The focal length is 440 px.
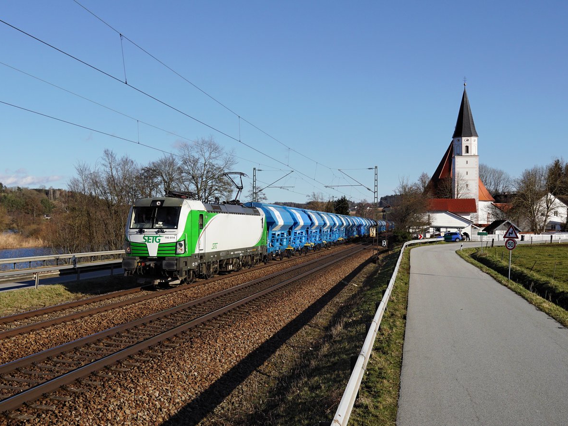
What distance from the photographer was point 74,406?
583cm

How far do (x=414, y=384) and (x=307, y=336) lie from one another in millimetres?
4602

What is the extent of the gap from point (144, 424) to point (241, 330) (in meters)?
4.74

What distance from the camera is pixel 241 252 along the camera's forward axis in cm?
2103

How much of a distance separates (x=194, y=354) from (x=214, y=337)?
1.20m

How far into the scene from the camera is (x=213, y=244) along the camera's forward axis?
687 inches

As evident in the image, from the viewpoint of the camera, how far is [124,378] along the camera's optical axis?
692cm

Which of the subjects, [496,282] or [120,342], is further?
[496,282]

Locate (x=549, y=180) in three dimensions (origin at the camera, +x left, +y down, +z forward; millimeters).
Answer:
(-39440, -4787, 64915)

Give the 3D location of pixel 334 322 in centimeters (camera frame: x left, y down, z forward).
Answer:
(-137, 297, 1181)

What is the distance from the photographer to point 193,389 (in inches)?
272

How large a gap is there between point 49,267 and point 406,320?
14508 mm

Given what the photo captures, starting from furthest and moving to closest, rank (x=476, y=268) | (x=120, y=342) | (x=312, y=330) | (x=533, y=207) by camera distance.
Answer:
(x=533, y=207), (x=476, y=268), (x=312, y=330), (x=120, y=342)

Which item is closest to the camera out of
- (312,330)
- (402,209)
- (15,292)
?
(312,330)

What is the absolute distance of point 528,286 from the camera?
69.3 feet

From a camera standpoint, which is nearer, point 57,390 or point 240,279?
point 57,390

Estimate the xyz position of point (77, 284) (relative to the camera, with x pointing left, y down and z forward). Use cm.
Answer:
(725, 251, 1534)

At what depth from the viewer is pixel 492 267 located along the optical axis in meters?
28.4

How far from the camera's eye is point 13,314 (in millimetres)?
11558

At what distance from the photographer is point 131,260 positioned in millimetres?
14596

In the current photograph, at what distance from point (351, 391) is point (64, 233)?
35.2 meters

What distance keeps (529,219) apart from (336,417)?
238 feet

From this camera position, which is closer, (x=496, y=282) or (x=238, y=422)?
(x=238, y=422)
